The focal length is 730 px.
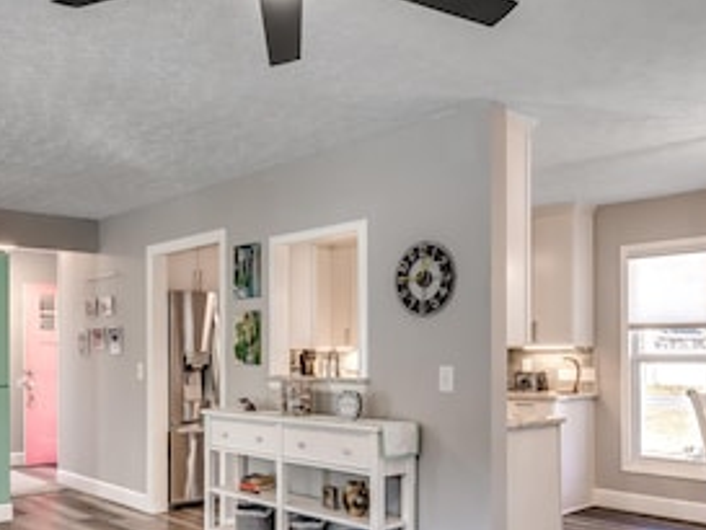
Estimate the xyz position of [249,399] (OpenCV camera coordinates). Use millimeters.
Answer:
(-730, 942, 4960)

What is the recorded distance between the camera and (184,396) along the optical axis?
19.6ft

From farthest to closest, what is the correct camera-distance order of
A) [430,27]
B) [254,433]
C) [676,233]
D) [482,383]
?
[676,233] → [254,433] → [482,383] → [430,27]

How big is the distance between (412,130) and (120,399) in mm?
3623

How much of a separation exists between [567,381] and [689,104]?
3.11 meters

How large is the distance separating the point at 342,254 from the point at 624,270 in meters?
2.56

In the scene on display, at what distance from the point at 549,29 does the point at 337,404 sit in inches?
88.2

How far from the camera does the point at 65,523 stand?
5.28m

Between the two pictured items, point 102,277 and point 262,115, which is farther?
point 102,277

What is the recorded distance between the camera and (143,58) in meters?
3.11

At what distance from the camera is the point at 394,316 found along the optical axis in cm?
414

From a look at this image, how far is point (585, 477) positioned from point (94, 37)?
17.3 feet

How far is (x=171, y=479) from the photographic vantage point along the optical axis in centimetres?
583

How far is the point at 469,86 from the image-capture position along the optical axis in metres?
3.63

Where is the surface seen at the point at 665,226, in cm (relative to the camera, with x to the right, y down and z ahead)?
(247, -27, 626)

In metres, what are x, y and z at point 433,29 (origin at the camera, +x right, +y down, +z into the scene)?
(0.29, -0.89, 2.98)

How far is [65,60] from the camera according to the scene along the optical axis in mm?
3098

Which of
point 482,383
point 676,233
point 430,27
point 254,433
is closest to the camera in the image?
point 430,27

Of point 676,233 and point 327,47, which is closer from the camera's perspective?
point 327,47

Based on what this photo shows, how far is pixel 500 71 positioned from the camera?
136 inches

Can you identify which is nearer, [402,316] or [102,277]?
[402,316]

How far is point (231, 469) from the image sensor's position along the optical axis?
4.94 metres

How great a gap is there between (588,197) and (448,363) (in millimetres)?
3048
